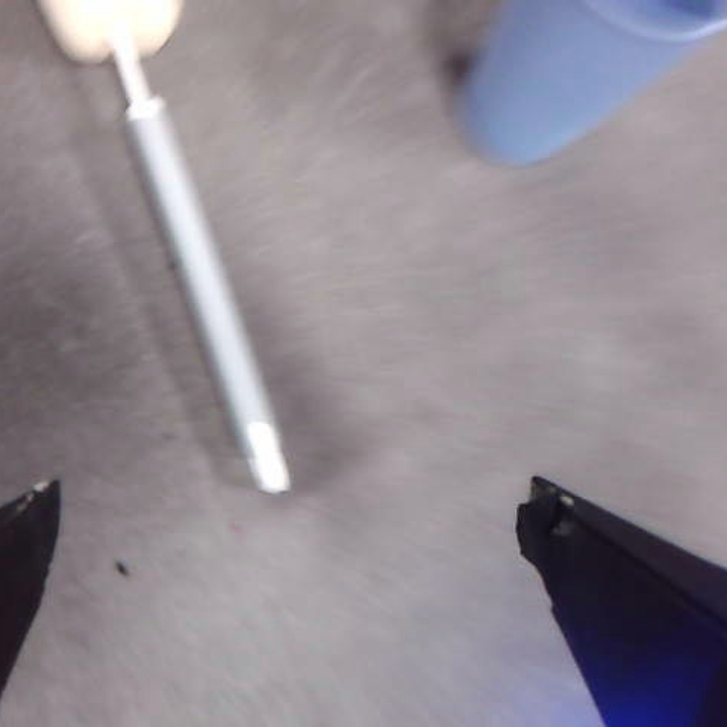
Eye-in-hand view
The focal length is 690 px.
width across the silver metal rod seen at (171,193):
0.7 inches
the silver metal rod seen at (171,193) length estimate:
7.5 inches
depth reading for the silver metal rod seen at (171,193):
11.0 inches
